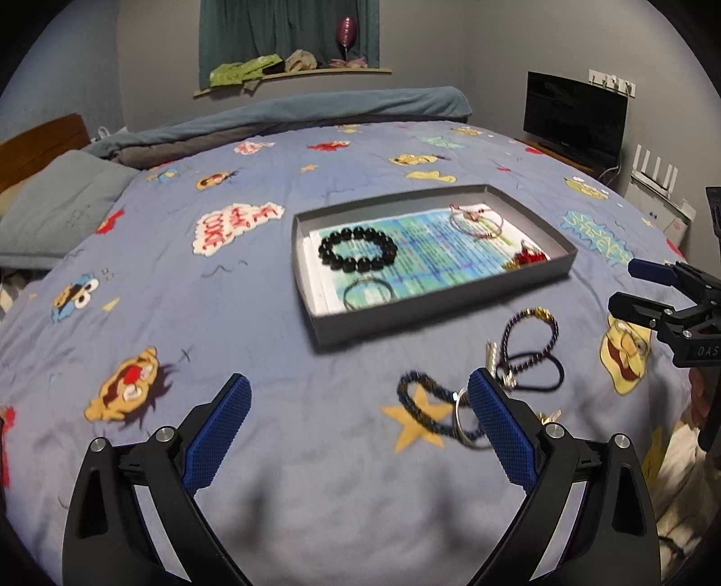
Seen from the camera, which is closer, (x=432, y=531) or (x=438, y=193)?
(x=432, y=531)

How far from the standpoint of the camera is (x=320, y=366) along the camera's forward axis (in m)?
0.207

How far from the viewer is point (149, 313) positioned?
0.253m

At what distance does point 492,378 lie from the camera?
0.098 m

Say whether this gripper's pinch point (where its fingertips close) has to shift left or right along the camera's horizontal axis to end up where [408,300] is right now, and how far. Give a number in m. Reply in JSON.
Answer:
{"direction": "right", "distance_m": 0.036}

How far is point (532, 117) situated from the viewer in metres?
1.218

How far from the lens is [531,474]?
0.176 feet

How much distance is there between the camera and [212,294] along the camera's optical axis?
272mm

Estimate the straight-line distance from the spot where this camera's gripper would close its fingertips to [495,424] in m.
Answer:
0.068

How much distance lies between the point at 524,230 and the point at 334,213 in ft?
0.842

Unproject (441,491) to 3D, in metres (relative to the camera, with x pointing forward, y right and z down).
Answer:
(0.139, 0.052, 0.122)

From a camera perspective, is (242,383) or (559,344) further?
(559,344)

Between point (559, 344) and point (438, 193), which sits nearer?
point (559, 344)

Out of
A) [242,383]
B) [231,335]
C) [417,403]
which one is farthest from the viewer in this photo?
[231,335]

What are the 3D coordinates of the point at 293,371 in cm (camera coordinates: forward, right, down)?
(20.4, -5.1, 5.6)

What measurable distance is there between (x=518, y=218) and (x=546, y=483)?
0.365m

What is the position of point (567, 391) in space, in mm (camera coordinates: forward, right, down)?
(168, 166, 75)

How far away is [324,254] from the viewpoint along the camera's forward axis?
0.977ft

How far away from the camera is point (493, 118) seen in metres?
1.636

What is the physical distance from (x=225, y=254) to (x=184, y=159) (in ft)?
2.720

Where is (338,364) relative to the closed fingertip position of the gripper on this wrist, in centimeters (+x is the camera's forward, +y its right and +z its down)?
(7.6, -1.7, 1.5)

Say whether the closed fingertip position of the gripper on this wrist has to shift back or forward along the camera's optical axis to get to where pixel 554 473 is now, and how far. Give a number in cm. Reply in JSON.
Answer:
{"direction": "back", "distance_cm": 8.4}

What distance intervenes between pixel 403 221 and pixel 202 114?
86.67 inches

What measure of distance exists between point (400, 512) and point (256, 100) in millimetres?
2410

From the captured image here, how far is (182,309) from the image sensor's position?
0.843ft

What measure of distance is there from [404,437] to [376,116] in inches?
48.25

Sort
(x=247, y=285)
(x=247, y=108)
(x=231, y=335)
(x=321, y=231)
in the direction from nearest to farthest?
(x=231, y=335) → (x=247, y=285) → (x=321, y=231) → (x=247, y=108)
